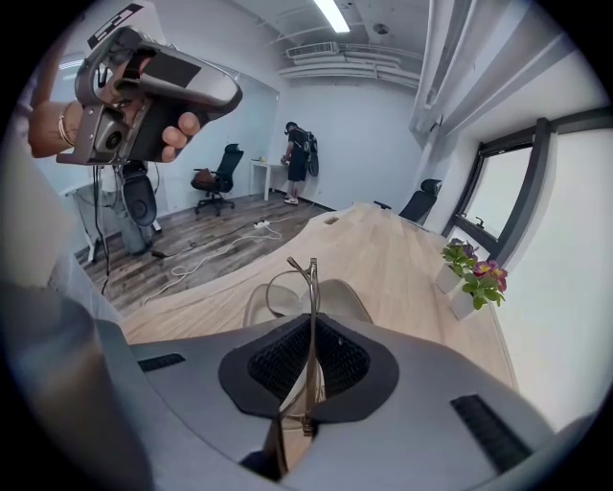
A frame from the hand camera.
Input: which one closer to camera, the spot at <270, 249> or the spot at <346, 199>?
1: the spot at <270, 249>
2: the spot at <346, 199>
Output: 1
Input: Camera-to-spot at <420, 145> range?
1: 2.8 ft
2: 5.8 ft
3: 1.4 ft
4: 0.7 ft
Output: 2
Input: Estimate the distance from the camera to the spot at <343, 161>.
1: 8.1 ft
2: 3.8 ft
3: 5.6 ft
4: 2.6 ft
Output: 1
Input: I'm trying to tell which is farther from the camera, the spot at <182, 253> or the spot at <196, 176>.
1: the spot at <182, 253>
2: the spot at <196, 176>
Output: 2
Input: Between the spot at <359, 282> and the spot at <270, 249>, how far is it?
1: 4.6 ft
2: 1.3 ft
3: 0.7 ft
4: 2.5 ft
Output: 1
